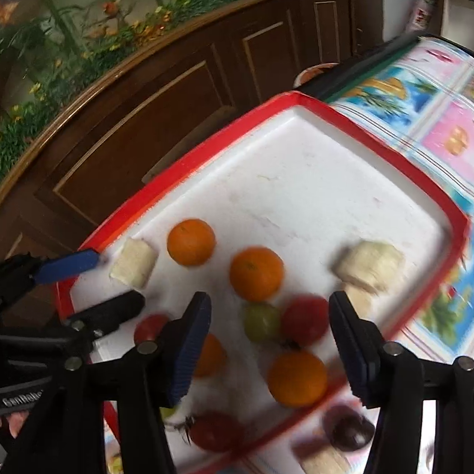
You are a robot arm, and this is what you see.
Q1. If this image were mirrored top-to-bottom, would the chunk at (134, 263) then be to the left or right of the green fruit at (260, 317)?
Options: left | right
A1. left

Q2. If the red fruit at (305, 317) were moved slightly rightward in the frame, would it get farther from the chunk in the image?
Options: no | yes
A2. yes

